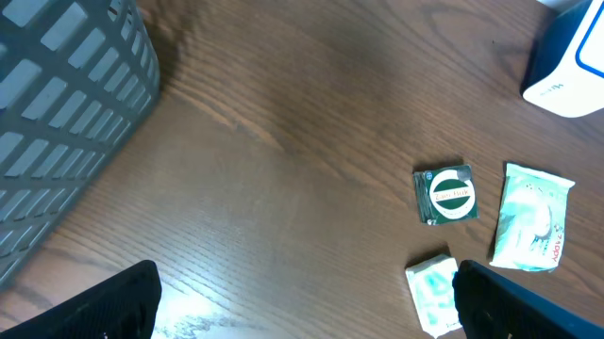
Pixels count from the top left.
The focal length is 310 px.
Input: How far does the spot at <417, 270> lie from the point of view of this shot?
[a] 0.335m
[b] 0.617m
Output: [a]
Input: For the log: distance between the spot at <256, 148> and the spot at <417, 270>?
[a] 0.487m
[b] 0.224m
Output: [b]
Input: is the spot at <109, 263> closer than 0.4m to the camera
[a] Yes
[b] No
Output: [a]
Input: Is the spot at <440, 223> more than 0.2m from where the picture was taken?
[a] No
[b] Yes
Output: [b]
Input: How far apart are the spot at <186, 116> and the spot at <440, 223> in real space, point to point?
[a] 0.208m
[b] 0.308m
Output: [b]
